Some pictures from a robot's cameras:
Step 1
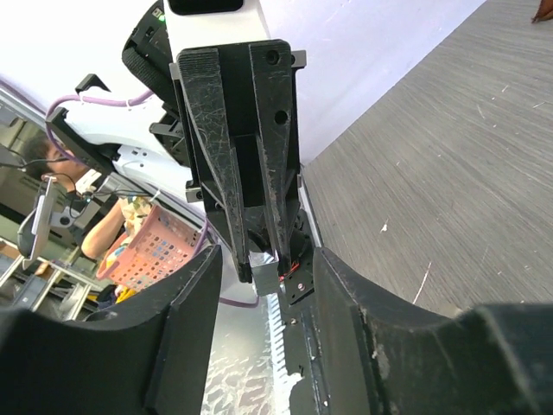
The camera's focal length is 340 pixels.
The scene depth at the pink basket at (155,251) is 91 centimeters.
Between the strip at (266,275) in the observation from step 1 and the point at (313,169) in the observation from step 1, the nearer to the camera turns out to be the strip at (266,275) in the observation from step 1.
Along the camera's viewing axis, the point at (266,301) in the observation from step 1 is 58 centimeters out.
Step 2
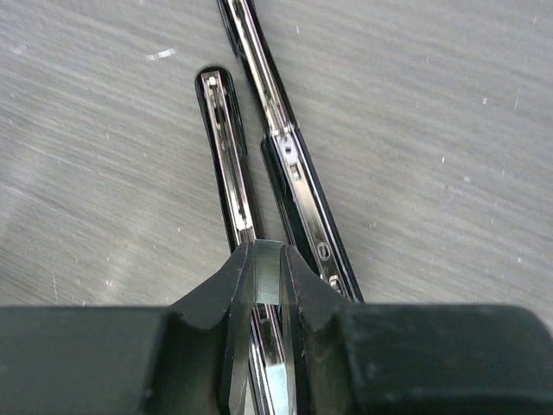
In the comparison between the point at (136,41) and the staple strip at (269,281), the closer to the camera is the staple strip at (269,281).
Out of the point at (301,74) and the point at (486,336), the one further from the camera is the point at (301,74).
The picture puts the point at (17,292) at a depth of 24 centimeters.
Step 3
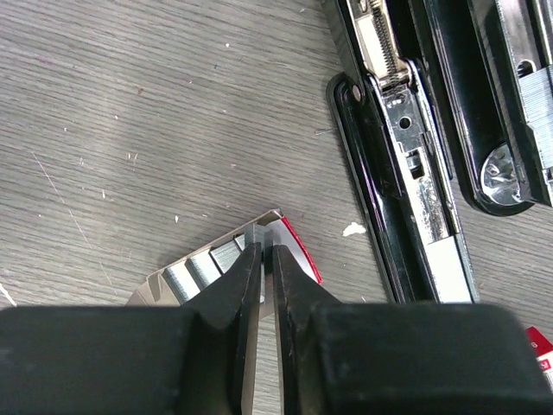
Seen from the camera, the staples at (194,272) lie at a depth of 16 centimeters.
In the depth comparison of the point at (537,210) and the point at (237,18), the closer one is the point at (237,18).
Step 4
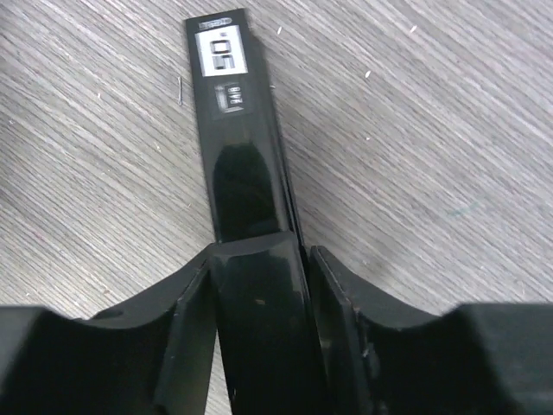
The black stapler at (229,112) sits 12 centimeters from the camera.
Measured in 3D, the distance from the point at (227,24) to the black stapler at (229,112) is 3 centimeters.
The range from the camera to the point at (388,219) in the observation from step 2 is 24 centimeters.
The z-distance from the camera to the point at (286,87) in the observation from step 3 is 14 centimeters.
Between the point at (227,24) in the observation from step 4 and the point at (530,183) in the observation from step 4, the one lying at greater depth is the point at (530,183) in the observation from step 4.
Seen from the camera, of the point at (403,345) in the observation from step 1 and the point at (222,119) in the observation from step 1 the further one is the point at (222,119) in the observation from step 1.
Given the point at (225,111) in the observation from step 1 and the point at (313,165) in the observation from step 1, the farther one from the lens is the point at (313,165) in the observation from step 1.
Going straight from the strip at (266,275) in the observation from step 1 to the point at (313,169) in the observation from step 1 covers 60 centimeters.
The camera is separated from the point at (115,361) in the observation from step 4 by 5 centimeters.
